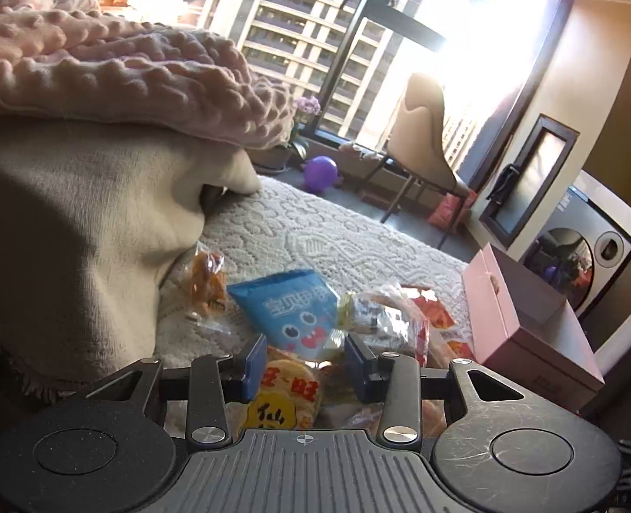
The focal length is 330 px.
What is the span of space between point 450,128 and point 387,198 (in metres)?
0.811

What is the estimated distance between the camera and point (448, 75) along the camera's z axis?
189.8 cm

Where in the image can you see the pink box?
(528, 323)

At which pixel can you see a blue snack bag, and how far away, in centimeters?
(292, 312), 24.7 centimeters

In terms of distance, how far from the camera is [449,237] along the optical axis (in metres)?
2.214

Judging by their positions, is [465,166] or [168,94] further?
[465,166]

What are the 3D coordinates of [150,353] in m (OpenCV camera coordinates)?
(-0.095, 0.056, 0.165)

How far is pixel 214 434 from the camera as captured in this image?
0.059 metres

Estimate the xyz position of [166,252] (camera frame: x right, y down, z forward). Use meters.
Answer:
(-0.094, -0.003, 0.191)

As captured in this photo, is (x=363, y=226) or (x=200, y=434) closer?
(x=200, y=434)

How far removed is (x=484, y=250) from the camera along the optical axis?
1.419 feet

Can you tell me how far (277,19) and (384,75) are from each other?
0.835m

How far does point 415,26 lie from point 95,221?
2259mm

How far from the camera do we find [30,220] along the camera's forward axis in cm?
8.5

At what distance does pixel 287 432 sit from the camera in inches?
2.41

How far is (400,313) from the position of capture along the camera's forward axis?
270 mm

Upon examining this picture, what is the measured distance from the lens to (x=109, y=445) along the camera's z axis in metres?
0.048

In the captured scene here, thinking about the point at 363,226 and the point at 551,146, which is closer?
the point at 363,226

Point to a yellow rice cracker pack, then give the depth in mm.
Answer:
(287,399), 172 mm

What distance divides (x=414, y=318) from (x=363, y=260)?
12.0 cm
